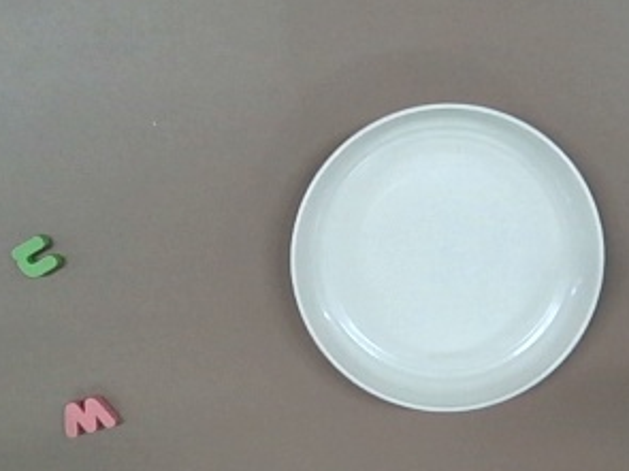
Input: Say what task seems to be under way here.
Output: Possibly putting letters on a plate
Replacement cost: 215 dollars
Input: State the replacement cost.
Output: 215 dollars
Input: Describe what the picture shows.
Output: A round, pale plate sits on a plain brownish-grey surface, with a green letter-shaped piece and a pink one to its left.
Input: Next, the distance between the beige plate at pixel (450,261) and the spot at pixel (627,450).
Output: The direct distance between the beige plate at pixel (450,261) and the spot at pixel (627,450) works out to 7.3 in.
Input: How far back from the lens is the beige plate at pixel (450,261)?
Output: The z-distance from the camera to the beige plate at pixel (450,261) is 21.0 in.
